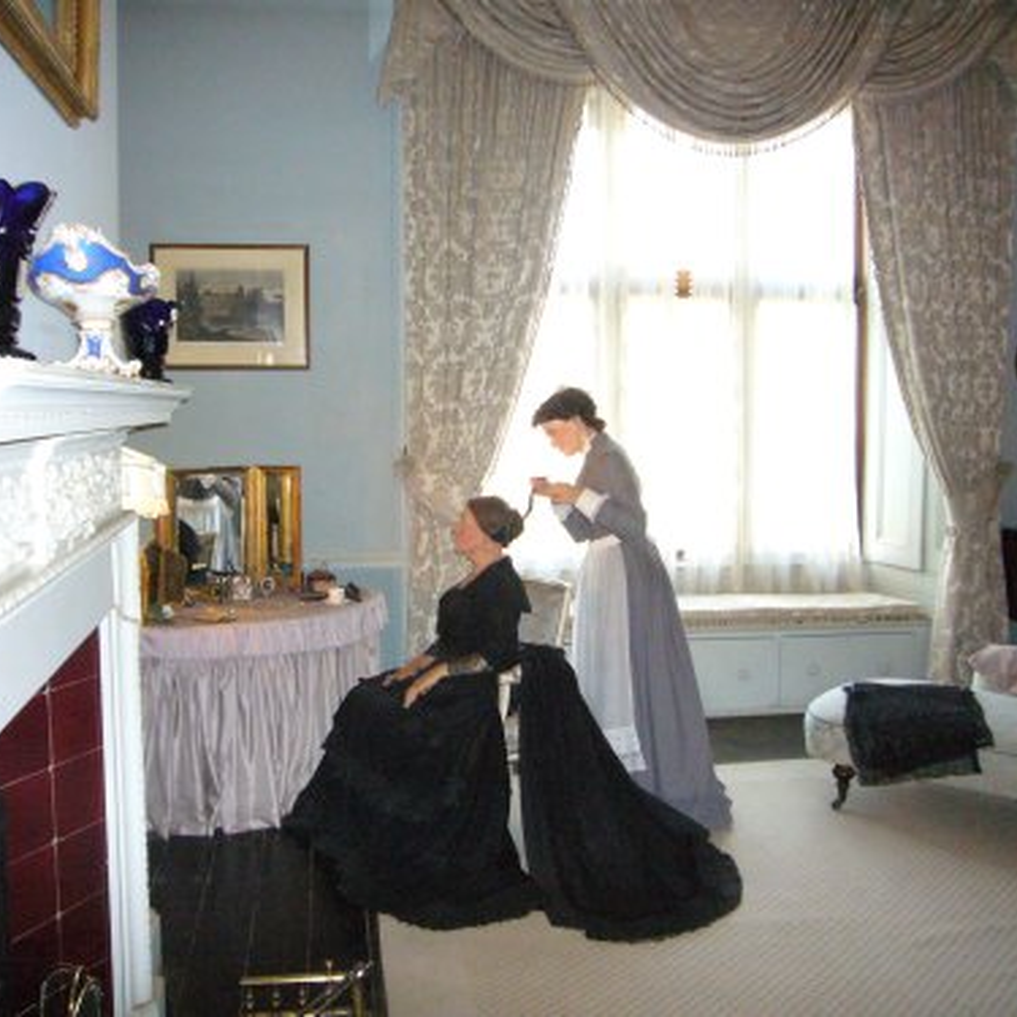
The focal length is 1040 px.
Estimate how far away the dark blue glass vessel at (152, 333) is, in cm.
290.6
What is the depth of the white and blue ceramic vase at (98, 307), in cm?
194.1
